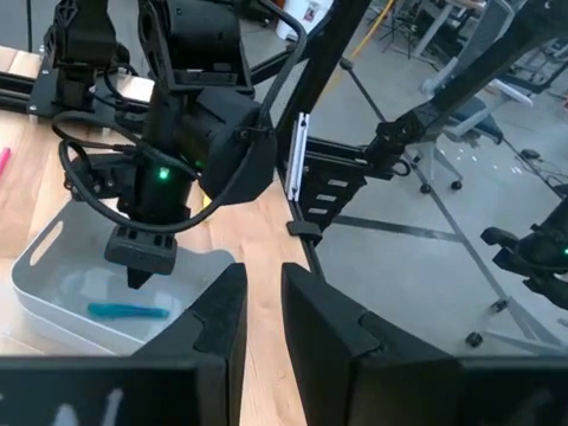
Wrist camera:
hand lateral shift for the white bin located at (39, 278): left 20.8 centimetres
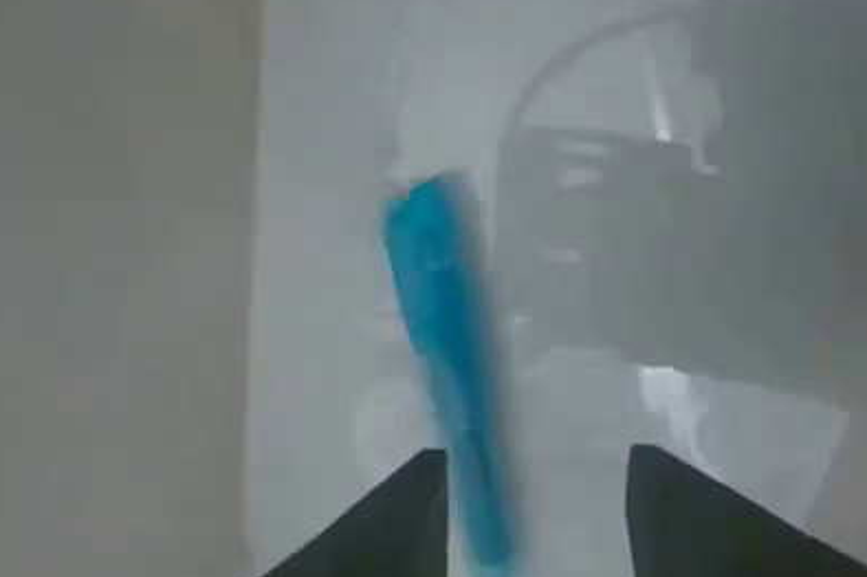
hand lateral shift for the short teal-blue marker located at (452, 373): left 1.5 centimetres
